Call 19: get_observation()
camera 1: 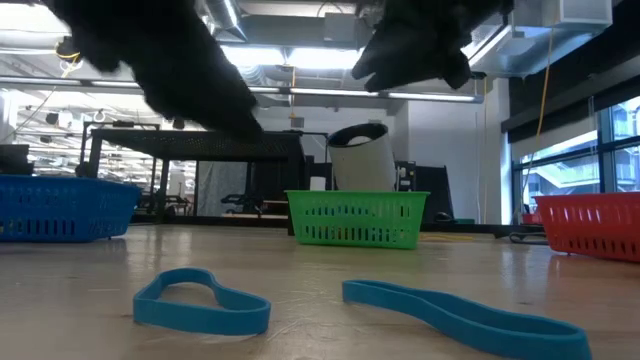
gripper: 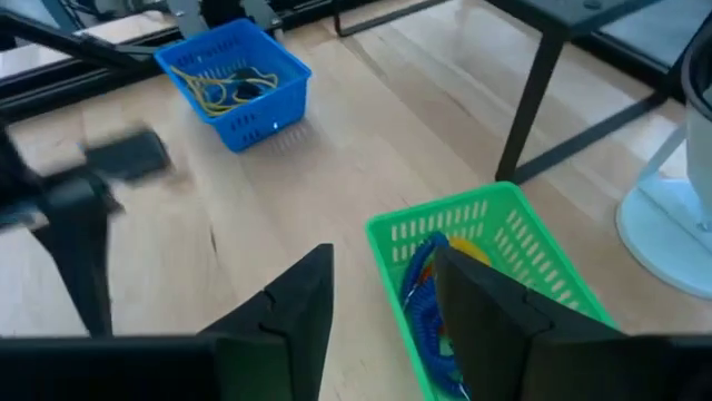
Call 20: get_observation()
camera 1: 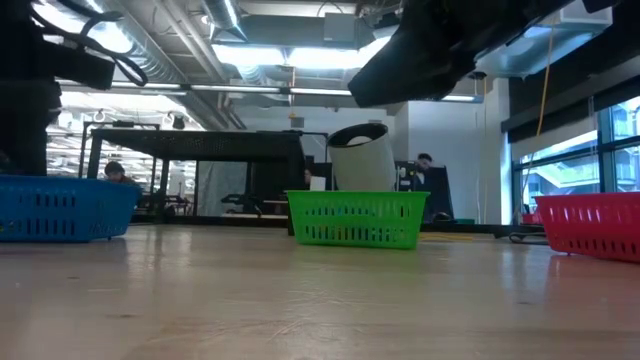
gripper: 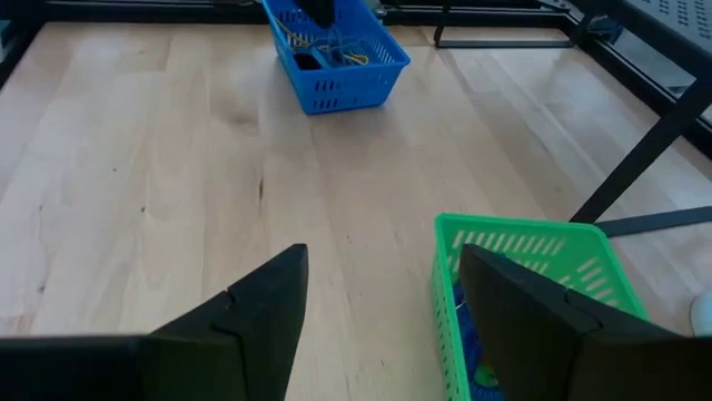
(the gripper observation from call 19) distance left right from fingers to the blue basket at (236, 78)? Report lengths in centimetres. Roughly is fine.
15 centimeters to the left

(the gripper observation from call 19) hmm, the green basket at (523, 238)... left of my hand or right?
Right

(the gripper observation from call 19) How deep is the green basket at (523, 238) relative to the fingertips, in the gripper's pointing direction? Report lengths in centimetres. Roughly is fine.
Approximately 13 centimeters

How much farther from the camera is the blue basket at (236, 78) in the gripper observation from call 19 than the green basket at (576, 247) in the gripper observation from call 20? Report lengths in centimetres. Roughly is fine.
19 centimeters

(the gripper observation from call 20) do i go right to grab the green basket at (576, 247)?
Yes

